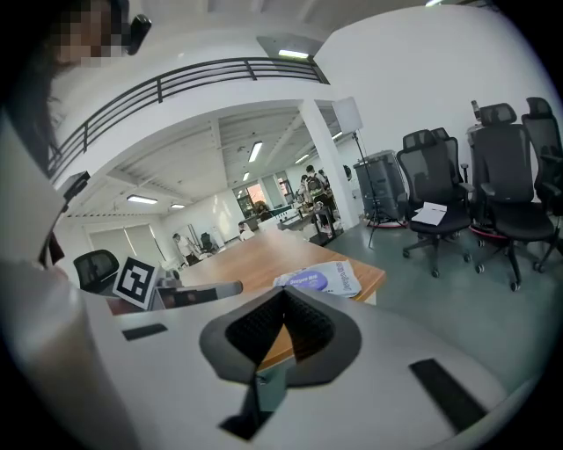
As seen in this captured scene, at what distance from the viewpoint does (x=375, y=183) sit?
1.600 m

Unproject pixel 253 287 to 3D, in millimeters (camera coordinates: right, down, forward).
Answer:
(-98, 225, 416)

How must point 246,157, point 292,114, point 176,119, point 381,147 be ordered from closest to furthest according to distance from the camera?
point 176,119
point 381,147
point 292,114
point 246,157

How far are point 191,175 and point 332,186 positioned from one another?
3.757 meters

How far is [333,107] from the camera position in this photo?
3.913ft

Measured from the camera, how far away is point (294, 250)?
1.889 feet

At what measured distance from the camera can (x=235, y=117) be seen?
6.230ft

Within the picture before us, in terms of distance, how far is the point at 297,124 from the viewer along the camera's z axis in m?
2.799

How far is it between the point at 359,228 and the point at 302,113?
224.4cm

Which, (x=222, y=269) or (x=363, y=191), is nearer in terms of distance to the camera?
(x=222, y=269)

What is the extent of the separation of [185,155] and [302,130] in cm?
320.6

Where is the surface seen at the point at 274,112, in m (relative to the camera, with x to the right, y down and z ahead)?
(-0.154, -2.174, 2.185)

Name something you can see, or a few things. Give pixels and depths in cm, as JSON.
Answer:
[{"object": "pack", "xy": [322, 279], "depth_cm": 27.9}]

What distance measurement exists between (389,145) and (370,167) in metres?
0.747

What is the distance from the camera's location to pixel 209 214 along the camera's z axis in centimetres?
469.8

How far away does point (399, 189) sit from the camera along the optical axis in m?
1.457

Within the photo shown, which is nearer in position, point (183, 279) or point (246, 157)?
point (183, 279)

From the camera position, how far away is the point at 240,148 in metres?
2.575
